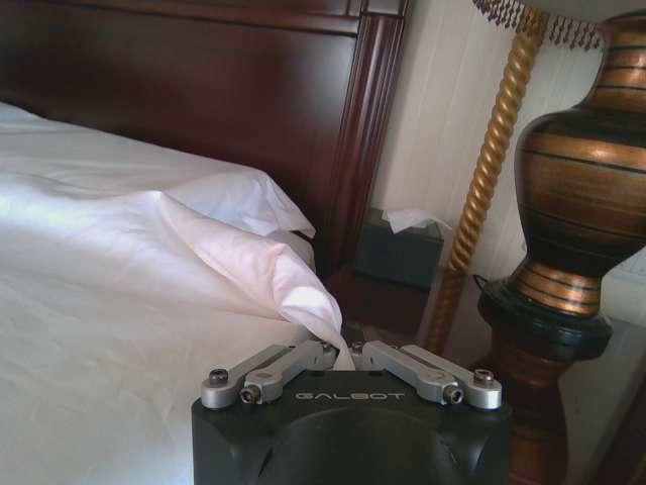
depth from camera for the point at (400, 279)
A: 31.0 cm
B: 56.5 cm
B

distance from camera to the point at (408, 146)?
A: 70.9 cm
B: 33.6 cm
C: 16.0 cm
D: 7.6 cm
A

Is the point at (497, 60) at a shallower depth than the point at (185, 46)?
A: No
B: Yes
B

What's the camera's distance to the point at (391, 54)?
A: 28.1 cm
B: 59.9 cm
B

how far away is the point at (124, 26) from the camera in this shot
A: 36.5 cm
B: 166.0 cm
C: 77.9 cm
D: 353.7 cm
C

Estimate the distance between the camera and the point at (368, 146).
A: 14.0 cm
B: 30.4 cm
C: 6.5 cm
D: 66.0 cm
D

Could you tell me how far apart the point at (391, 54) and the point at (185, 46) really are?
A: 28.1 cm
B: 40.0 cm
B

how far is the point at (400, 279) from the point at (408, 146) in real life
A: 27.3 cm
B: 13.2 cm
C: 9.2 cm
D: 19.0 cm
A

